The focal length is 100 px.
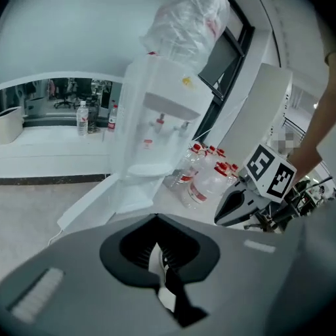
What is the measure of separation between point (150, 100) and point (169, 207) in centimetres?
79.7

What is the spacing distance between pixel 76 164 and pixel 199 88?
2.718 feet

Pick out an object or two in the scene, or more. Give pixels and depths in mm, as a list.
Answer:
- dispenser (159, 111): 289 mm

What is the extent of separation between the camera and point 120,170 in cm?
37.6

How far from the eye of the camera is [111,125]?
665 mm

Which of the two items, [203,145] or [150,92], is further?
[203,145]

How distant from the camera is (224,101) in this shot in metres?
1.13

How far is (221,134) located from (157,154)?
1.20 meters

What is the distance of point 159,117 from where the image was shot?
30.7 centimetres

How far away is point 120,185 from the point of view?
45.7cm

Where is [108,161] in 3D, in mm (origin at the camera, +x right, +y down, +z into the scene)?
(-431, -50, 643)

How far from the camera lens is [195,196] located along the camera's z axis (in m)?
0.81

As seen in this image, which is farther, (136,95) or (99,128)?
(99,128)

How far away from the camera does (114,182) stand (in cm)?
37.8

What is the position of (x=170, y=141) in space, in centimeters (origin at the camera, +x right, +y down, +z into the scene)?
(1.4, -11.4, 41.6)

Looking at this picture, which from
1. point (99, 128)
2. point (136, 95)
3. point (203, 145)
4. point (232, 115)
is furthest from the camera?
point (203, 145)

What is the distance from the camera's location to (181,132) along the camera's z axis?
1.323 ft

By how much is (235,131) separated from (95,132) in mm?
1489
